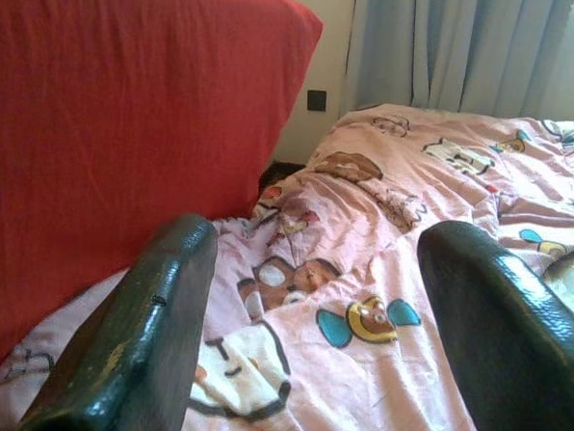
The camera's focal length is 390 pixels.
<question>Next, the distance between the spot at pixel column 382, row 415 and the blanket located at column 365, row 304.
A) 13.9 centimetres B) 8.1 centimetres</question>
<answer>A) 13.9 centimetres</answer>
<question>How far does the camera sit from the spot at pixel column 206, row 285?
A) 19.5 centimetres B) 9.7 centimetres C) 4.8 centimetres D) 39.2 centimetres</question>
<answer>B) 9.7 centimetres</answer>
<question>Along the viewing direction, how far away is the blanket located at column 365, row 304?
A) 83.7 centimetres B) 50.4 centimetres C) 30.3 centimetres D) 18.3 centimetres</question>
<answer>B) 50.4 centimetres</answer>
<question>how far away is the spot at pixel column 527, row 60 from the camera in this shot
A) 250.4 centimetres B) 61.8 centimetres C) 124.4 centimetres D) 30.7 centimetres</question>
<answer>C) 124.4 centimetres</answer>
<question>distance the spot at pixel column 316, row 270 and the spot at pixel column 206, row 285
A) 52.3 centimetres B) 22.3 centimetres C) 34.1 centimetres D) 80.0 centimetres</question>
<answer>A) 52.3 centimetres</answer>
